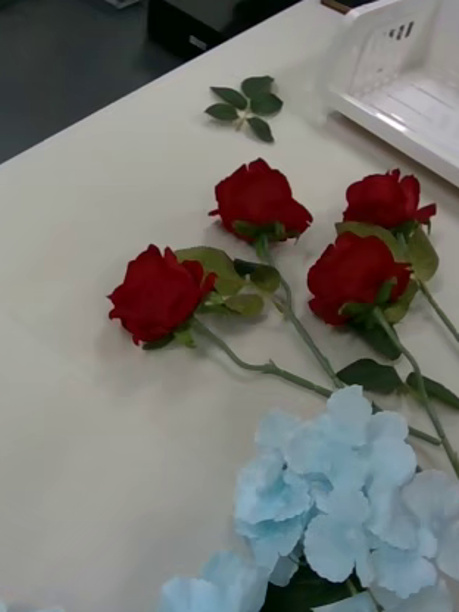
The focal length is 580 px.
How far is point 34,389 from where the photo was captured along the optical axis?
1.413 feet

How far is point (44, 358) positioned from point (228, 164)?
0.32 metres

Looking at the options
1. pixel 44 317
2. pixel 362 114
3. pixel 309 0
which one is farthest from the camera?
pixel 309 0

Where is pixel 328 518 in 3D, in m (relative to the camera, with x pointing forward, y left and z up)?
(0.317, -0.054, -0.116)

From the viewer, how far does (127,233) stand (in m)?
0.55

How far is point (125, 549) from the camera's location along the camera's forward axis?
371 millimetres

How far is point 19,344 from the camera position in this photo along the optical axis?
0.45m

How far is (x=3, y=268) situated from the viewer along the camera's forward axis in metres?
0.50

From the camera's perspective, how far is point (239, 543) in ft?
1.27

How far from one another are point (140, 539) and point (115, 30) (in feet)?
7.96

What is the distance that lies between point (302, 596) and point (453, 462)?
0.18 m

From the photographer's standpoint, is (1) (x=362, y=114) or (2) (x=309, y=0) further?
(2) (x=309, y=0)

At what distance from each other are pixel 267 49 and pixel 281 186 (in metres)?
0.41

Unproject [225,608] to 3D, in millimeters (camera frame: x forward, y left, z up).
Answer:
(294, 2, -155)

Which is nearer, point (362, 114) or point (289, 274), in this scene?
point (289, 274)

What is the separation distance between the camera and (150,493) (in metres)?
0.40

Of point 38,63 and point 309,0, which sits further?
point 38,63

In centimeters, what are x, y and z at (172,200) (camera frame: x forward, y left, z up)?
(59.6, 5.9, 10.9)

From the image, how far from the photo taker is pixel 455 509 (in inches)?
12.99

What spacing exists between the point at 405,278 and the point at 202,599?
0.31 metres

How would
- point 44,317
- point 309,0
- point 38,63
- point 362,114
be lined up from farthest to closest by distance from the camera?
point 38,63
point 309,0
point 362,114
point 44,317

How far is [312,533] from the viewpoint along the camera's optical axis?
316 millimetres

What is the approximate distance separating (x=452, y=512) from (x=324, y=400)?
15.9 cm
